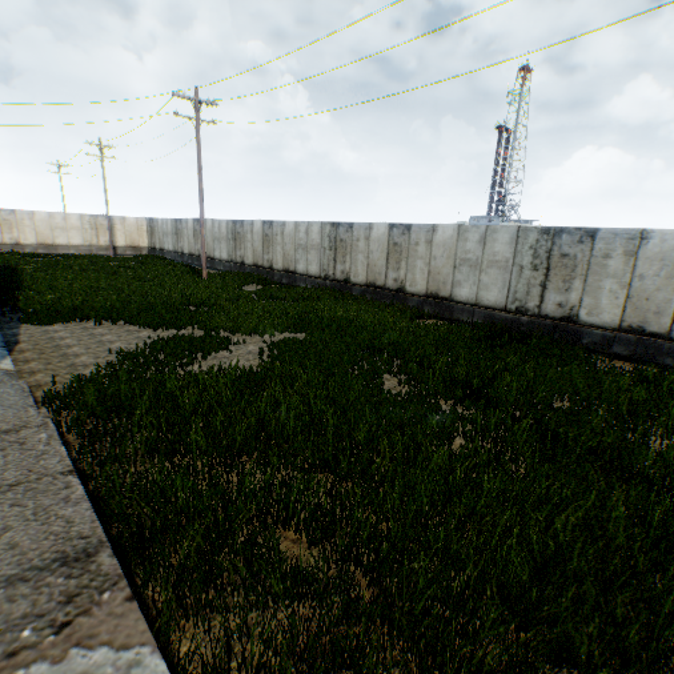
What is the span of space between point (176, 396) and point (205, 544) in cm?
422

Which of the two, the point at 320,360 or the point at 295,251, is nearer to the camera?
the point at 320,360

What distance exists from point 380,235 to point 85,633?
18.8 meters

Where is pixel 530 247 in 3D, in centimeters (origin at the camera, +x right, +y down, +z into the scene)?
(655, -299, 1458)

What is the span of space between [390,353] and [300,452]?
6.22 metres

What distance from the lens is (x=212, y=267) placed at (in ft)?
111

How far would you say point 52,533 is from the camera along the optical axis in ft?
11.4

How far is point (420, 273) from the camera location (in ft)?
60.1

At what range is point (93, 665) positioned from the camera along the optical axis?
240 cm

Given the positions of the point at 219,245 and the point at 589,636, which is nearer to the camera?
the point at 589,636

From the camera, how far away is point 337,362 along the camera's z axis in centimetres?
1051

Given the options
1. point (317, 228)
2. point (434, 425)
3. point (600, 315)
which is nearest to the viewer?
point (434, 425)

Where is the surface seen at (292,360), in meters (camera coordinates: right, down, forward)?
(-1.08, 0.59, 10.34)

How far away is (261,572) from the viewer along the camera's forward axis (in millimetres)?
3967

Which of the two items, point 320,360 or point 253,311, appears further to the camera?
point 253,311

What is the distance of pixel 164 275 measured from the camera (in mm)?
26533

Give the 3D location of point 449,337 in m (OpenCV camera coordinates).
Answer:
(3.40, 0.05, 12.87)

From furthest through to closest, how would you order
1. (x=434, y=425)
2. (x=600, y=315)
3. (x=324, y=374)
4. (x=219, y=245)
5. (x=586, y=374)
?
(x=219, y=245), (x=600, y=315), (x=586, y=374), (x=324, y=374), (x=434, y=425)

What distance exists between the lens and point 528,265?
14.7m

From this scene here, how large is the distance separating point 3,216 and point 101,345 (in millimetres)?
35513

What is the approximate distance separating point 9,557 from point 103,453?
3.00 meters

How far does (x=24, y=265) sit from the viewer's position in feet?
85.7

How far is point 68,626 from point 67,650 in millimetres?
187
